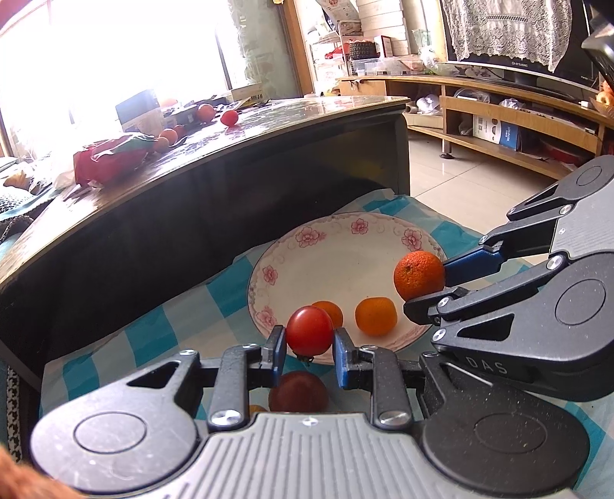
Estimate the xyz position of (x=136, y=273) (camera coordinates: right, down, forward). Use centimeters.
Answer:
(-17.6, 0.7, 25.4)

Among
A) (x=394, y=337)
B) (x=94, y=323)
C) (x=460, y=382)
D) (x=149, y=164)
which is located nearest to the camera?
(x=460, y=382)

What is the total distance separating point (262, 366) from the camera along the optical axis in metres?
0.099

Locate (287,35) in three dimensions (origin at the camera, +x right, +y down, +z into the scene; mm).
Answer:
(-207, -2180, 2050)

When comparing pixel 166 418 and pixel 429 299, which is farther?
pixel 429 299

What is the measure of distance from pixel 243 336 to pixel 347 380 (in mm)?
171

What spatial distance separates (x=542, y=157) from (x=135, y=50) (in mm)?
2821

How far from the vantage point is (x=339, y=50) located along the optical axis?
1533mm

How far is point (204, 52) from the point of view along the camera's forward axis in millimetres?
1840

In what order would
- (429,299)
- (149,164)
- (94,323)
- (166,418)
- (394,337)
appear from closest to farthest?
(166,418) < (429,299) < (394,337) < (94,323) < (149,164)

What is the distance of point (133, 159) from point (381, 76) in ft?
4.647

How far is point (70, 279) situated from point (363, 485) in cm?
30.3

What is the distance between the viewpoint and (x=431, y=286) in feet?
0.492

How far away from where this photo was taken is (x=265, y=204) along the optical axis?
0.300 meters

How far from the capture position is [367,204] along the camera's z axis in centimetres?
36.2

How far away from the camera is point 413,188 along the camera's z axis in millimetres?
966

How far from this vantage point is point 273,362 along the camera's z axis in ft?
0.339

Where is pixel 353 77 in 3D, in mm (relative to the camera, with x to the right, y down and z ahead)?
(260, -1104, 1393)

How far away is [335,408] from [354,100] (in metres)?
0.373

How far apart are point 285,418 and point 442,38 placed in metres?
1.525

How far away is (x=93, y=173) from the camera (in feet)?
0.765

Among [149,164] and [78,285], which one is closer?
[78,285]

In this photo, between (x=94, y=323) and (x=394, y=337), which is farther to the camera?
(x=94, y=323)
